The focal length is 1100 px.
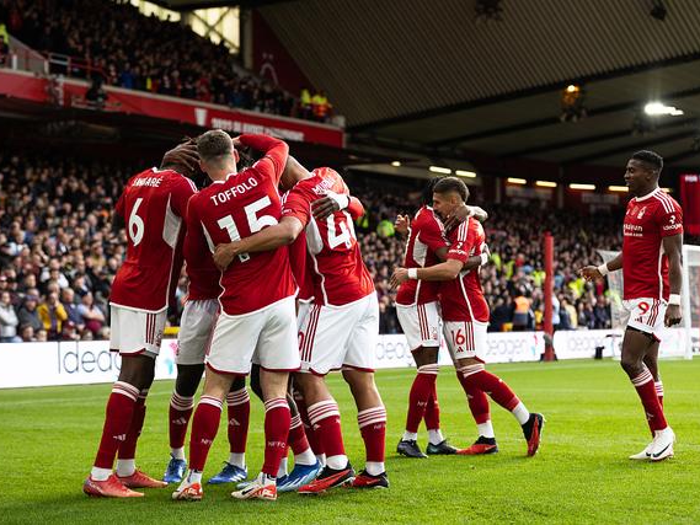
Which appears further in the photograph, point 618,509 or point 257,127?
point 257,127

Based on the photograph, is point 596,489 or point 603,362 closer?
point 596,489

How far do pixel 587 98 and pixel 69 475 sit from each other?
3595 cm

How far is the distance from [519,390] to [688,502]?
10.4 metres

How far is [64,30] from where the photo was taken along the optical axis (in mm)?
29965

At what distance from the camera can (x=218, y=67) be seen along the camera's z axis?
35.6 m

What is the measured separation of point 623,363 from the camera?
8539 millimetres

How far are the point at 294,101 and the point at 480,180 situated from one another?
51.8ft

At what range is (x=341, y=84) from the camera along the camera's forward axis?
39530mm

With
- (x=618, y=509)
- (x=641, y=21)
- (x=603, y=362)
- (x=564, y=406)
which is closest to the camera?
(x=618, y=509)

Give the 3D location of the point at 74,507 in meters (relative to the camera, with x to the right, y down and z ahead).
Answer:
(-1.64, 1.46, 6.50)

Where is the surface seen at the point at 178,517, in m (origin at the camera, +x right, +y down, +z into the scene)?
(-0.95, 1.41, 6.05)

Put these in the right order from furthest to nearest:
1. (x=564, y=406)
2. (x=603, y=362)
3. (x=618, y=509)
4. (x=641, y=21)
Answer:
(x=641, y=21) → (x=603, y=362) → (x=564, y=406) → (x=618, y=509)

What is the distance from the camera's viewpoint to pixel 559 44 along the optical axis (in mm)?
35230

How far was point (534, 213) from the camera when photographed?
50.0 m

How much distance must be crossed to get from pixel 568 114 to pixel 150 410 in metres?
29.0

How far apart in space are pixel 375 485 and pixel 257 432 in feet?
12.9

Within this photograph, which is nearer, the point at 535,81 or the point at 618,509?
the point at 618,509

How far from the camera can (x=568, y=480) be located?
727 cm

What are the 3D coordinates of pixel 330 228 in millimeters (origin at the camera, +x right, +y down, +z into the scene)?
(-129, -225, 7167)

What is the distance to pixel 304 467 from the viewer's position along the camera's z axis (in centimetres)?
734

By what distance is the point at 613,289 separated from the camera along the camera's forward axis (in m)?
29.4

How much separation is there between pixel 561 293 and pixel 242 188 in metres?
29.0
